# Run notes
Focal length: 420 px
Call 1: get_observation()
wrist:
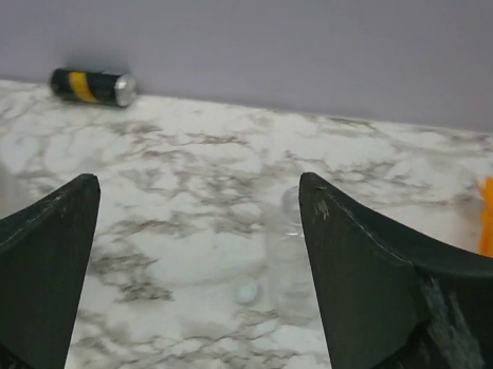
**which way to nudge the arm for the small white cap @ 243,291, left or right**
right

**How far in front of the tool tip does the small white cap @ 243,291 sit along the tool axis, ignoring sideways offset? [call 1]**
approx. 3.4 inches

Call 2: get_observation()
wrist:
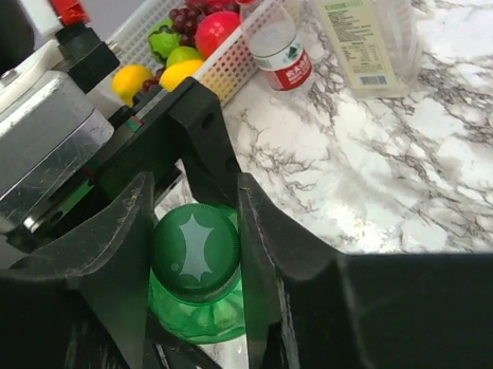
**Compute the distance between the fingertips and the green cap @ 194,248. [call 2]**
approx. 1.2 inches

